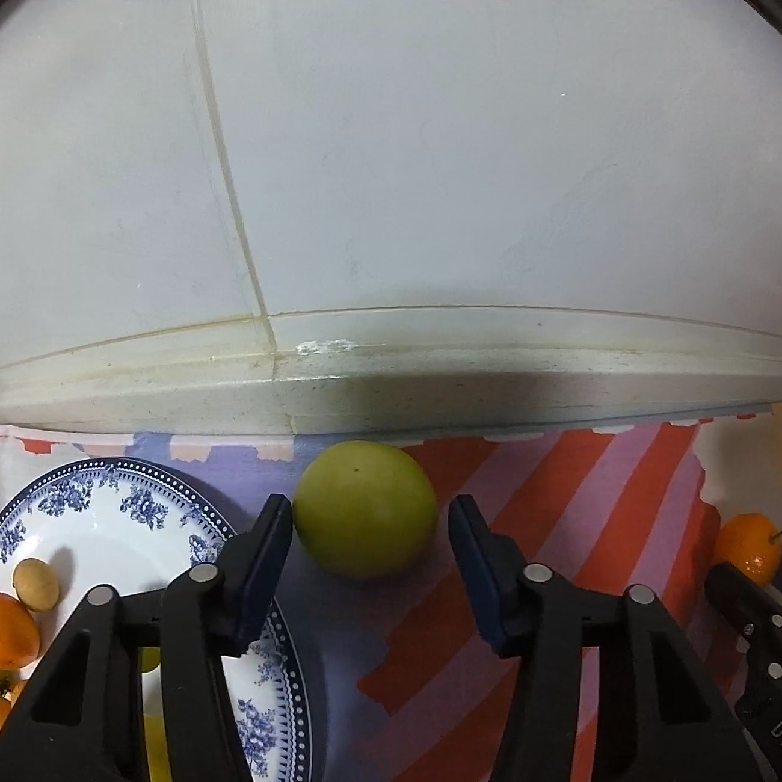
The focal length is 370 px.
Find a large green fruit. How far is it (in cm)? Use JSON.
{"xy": [366, 506], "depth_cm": 10.3}
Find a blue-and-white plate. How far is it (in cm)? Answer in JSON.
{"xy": [121, 522], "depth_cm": 13.4}
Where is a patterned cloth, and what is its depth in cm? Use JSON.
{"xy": [409, 693], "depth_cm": 9.7}
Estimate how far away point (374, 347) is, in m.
0.138
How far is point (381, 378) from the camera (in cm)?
13.5
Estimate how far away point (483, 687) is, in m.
0.095
